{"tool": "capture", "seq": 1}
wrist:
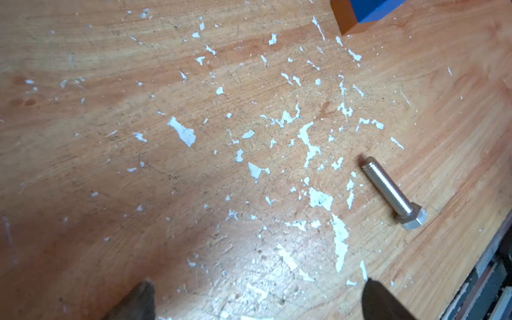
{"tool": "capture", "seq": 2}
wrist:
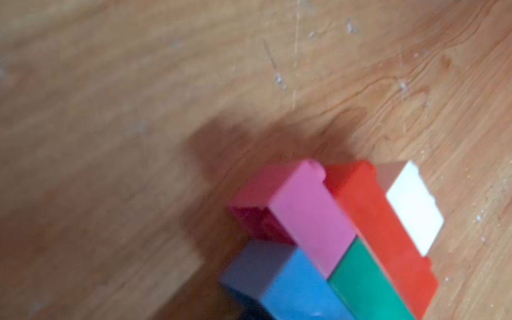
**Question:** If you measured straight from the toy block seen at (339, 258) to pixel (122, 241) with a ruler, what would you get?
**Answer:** 6.8 cm

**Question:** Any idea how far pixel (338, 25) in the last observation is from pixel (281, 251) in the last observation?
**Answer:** 10.6 cm

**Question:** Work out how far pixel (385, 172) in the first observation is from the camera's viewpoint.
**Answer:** 21.5 cm

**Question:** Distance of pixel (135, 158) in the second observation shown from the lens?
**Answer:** 10.8 cm

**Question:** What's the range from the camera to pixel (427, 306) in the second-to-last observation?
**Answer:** 23.2 cm

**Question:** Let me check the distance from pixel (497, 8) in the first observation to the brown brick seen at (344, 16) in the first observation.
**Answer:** 38.4 cm

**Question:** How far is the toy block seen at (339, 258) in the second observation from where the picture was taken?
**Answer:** 10.3 cm

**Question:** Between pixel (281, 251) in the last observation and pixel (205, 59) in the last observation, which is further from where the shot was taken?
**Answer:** pixel (205, 59) in the last observation

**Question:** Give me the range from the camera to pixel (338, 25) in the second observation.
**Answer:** 15.7 cm

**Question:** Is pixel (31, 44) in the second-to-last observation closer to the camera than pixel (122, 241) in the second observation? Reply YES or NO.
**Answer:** NO

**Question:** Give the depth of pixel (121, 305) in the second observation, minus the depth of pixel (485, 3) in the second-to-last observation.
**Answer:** -29.4 cm

